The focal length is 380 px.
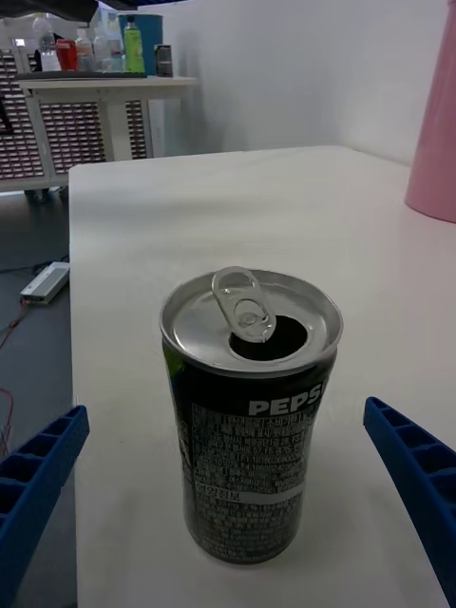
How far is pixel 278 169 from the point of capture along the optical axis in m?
0.675

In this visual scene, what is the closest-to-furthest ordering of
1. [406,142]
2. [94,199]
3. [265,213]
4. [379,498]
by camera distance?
[379,498], [265,213], [94,199], [406,142]

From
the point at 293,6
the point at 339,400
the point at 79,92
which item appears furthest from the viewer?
the point at 79,92

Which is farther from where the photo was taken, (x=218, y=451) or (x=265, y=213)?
(x=265, y=213)

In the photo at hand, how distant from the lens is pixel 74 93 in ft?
4.158

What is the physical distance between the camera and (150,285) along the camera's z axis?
0.325 m

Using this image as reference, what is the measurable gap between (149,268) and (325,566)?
272 millimetres

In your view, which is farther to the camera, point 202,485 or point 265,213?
point 265,213

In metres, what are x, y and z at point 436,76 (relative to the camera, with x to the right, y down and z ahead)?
(0.247, -0.268, 0.429)

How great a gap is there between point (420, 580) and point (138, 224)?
408mm

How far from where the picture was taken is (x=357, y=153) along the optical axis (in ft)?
2.618

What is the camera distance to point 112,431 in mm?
196

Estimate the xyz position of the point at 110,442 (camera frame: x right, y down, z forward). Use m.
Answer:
(-0.058, 0.069, 0.190)

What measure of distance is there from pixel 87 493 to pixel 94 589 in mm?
39

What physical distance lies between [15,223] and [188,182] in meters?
2.651

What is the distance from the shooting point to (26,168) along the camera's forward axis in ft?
9.868

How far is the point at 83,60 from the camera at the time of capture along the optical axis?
56.42 inches

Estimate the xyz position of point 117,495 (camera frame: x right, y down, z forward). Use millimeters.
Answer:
(-48, 85, 166)

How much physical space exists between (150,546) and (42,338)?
1.653 m

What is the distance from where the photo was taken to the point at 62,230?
264.1 centimetres

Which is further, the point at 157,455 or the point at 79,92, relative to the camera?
the point at 79,92

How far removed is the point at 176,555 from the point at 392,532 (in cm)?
8.9

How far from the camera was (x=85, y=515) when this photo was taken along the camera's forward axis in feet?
0.520
